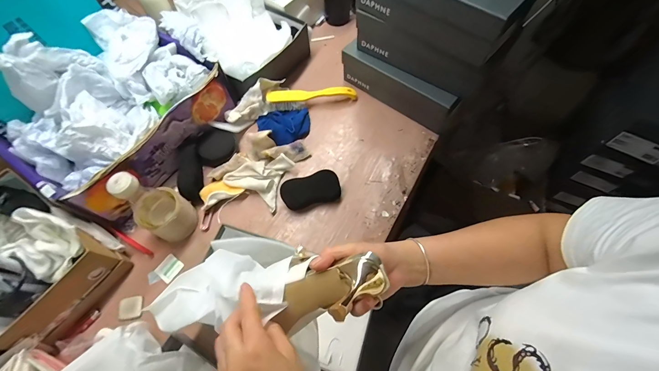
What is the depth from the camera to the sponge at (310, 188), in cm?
61.3
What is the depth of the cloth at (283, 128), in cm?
69.8
